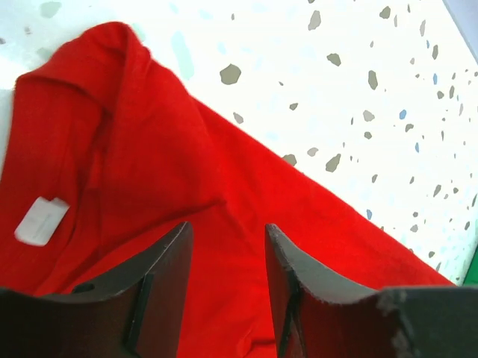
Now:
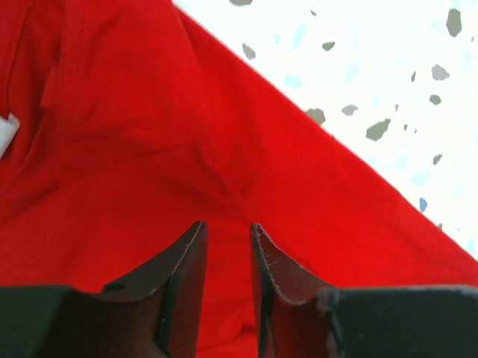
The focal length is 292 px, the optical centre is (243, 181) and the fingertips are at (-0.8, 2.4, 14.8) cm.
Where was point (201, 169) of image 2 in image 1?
[220, 217]
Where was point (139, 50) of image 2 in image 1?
[171, 135]
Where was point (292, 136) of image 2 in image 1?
[278, 179]
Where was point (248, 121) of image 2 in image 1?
[247, 174]
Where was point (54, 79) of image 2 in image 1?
[98, 164]
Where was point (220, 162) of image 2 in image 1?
[232, 210]
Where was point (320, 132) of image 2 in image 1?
[295, 172]
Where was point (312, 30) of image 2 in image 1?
[282, 96]
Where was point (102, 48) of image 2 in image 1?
[143, 136]
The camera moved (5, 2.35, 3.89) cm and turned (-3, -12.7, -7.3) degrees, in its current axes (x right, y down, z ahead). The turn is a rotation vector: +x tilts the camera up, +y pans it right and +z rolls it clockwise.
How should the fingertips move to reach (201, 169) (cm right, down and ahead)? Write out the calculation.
Match in image 1: (220, 217)
Lens distortion: small
With the camera's turn undone = (220, 217) rotated by (3, 12.7, 7.3) degrees = (281, 203)
Shift in x = 281 - 201 = 80 px
Pixels from centre = 281 - 243 = 38 px
Depth = (focal length * move right - pixels from centre * move ahead) / shift = (292 * 5 - 38 * 3.89) / 80 = (1460 - 147.82) / 80 = 1312.18 / 80 = 16.4 cm
Right of the camera = (x - centre x) * depth / focal length = (201 - 243) * 16.4 / 292 = -2.4 cm
Down from the camera = (y - centre y) * depth / focal length = (169 - 181) * 16.4 / 292 = -0.7 cm
From the fingertips = (right, down, depth) - fingertips = (-2.4, -0.7, 16.4) - (-0.8, 2.4, 14.8) = (-1.6, -3.1, 1.6) cm
Would the fingertips close on that exact spot? no
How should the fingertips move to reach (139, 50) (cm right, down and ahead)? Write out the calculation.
Match in image 1: (171, 135)
Lens distortion: small
With the camera's turn undone = (171, 135) rotated by (3, 12.7, 7.3) degrees = (244, 116)
Shift in x = 244 - 139 = 105 px
Pixels from centre = 244 - 243 = 1 px
Depth = (focal length * move right - pixels from centre * move ahead) / shift = (292 * 5 - 1 * 3.89) / 105 = (1460 - 3.89) / 105 = 1456.11 / 105 = 13.9 cm
Right of the camera = (x - centre x) * depth / focal length = (139 - 243) * 13.9 / 292 = -5.0 cm
Down from the camera = (y - centre y) * depth / focal length = (50 - 181) * 13.9 / 292 = -6.2 cm
From the fingertips = (right, down, depth) - fingertips = (-5.0, -6.2, 13.9) - (-0.8, 2.4, 14.8) = (-4.2, -8.6, -0.9) cm
Would the fingertips close on that exact spot? no
